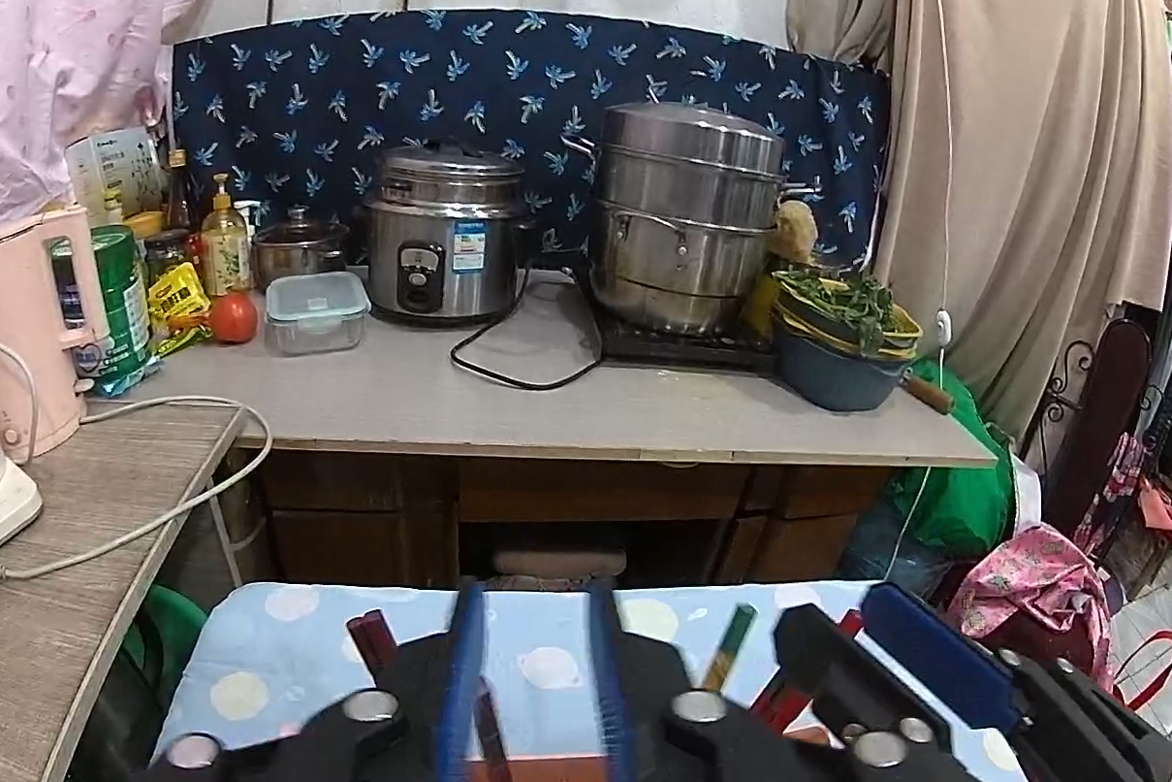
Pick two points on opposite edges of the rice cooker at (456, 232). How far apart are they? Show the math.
Physical span ≈ 23.0 cm
Edge pixels: (368, 235), (520, 230)
Apparent span = √((520 − 368)² + (235 − 230)²) = 152 px
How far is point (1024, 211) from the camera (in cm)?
90.2
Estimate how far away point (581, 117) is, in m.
0.99
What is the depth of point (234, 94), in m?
0.91
